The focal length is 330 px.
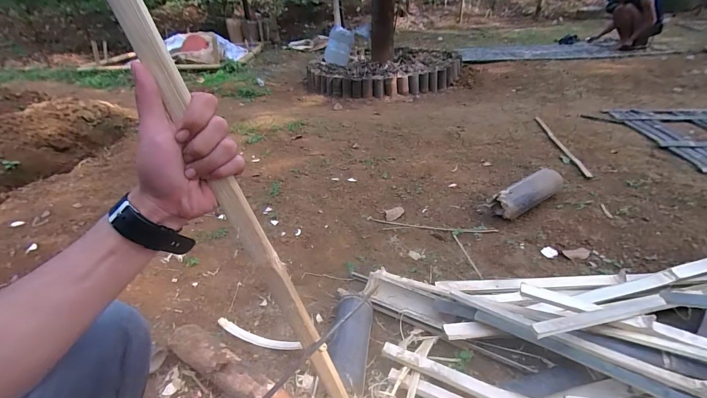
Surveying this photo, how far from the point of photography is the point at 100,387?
1.099 feet

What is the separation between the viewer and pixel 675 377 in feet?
1.97

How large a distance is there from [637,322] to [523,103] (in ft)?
6.61

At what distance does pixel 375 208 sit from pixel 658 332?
0.88 meters

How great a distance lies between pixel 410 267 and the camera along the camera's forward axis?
1.02 meters

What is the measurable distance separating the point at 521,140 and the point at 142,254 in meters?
1.92

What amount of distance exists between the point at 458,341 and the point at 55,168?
233.3cm

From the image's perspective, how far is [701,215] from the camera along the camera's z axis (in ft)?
3.80

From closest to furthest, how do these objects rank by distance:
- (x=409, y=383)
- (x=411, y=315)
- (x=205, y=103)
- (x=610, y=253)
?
(x=205, y=103) → (x=409, y=383) → (x=411, y=315) → (x=610, y=253)

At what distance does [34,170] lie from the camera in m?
1.87

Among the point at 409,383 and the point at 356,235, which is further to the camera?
the point at 356,235

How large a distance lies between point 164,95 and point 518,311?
825mm

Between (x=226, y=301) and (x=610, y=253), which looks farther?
(x=610, y=253)

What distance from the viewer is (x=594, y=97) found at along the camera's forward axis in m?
2.27

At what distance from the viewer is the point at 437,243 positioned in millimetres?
1119

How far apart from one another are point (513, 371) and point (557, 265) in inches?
17.53

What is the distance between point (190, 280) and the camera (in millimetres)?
985

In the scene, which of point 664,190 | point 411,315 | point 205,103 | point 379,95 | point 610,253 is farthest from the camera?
point 379,95

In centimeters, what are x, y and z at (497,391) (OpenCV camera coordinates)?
(27.2, 36.4, 62.4)

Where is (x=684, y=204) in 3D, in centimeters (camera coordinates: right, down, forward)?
(122.1, 2.0, 121.5)

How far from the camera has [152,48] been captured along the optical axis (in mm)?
261

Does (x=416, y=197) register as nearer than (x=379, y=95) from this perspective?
Yes

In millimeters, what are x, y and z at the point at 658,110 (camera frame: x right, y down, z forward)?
(1916, -558, 2069)
